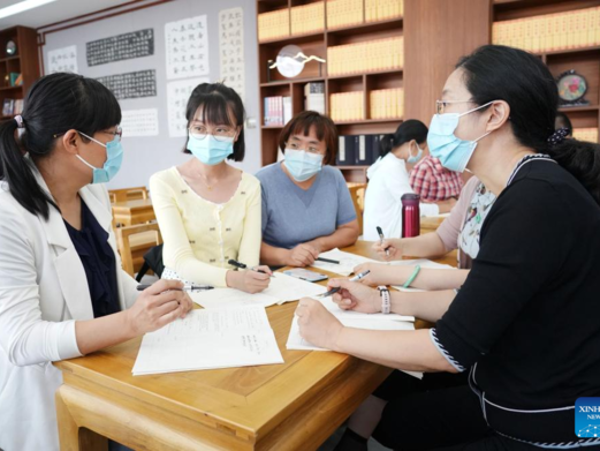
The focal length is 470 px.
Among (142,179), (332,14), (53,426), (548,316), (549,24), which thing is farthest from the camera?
(142,179)

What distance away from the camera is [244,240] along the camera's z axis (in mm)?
1817

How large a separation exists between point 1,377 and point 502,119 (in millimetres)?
1292

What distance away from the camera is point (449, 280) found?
1405 mm

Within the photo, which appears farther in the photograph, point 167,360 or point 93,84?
point 93,84

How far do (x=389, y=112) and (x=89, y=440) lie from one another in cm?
375

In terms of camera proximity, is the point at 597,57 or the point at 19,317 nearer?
the point at 19,317

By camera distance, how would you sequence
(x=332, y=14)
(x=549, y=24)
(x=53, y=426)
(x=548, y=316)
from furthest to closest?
(x=332, y=14)
(x=549, y=24)
(x=53, y=426)
(x=548, y=316)

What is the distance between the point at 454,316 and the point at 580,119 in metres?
3.48

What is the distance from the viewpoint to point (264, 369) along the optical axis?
2.84 ft

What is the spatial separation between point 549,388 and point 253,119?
4473 mm

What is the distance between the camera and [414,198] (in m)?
2.05

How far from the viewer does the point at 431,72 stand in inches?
153

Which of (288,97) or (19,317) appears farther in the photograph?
(288,97)

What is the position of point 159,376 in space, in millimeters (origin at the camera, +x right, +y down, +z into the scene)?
(-252, 270, 837)

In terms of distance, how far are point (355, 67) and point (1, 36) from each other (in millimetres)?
5398

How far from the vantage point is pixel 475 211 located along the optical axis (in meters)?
1.61

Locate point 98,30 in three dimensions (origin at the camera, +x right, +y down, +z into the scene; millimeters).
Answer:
(-2583, -2495, 5958)

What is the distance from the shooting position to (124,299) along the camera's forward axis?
1.39m

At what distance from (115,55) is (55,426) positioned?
5.71 metres

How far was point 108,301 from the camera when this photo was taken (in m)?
1.27

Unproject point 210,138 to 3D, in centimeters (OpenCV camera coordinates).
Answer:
(-34, -33, 180)

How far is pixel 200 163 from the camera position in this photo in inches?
73.8
